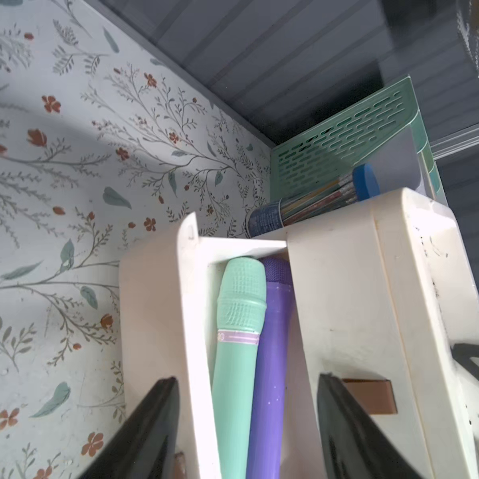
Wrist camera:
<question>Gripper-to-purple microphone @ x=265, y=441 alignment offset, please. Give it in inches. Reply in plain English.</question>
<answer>I'd say 0.6 in to the right and 5.8 in down.</answer>
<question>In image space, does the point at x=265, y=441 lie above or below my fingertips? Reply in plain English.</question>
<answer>The point at x=265, y=441 appears below the fingertips in the frame.</answer>
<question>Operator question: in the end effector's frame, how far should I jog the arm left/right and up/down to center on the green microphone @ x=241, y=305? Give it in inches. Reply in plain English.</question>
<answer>Aligning the claw with the green microphone @ x=241, y=305 in the tool frame takes 0.1 in to the left and 2.4 in down.</answer>
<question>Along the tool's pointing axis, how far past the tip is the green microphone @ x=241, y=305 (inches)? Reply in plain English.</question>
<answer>4.6 in ahead.</answer>
